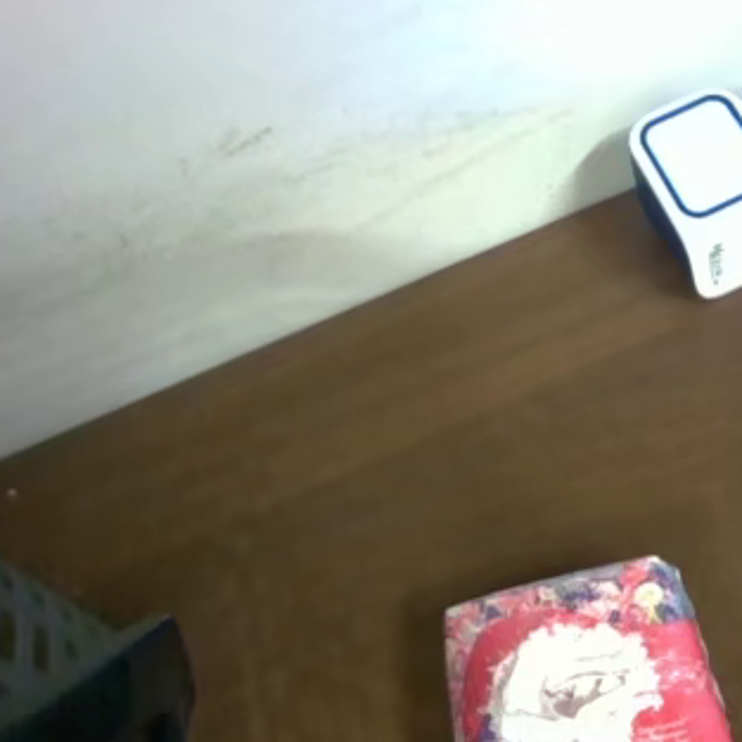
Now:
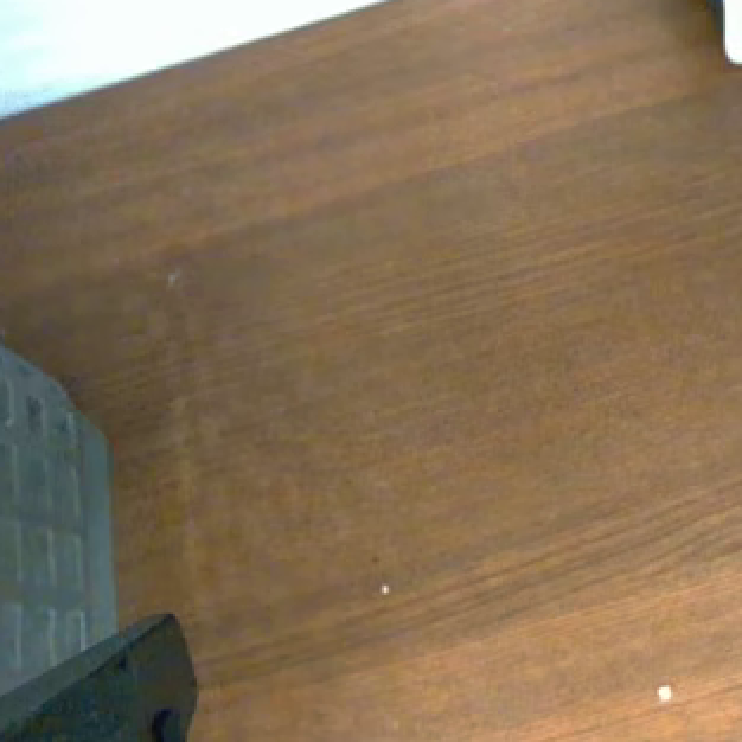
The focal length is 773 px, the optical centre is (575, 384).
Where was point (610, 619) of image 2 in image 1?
out of view
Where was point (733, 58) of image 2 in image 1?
[704, 294]
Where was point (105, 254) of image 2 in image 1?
[183, 527]
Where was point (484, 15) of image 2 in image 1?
[493, 286]
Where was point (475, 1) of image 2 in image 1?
[484, 275]
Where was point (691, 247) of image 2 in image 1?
[691, 461]
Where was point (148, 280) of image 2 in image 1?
[220, 547]
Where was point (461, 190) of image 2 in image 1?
[486, 436]
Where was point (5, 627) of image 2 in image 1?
out of view
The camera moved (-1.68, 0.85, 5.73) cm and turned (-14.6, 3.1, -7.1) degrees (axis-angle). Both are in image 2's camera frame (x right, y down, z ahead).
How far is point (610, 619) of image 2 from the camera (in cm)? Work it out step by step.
Match in image 1: out of view, so can't triangulate
Estimated depth ≈ 38.5 cm
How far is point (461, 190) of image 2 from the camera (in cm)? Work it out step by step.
Match in image 1: (486, 436)
Lens distortion: small
Corrected for the turn = (486, 436) rotated by (14.6, -3.1, 7.1) degrees = (448, 223)
Disparity in y = 223 - 190 = 33 px
Pixels from centre = 223 - 384 = -161 px
Depth = (focal length × move down - pixels from centre × move ahead) / disparity = (773 × 0.85 - (-161) × 5.73) / 33 = (657.05 - (-922.53)) / 33 = 1579.58 / 33 = 47.9 cm
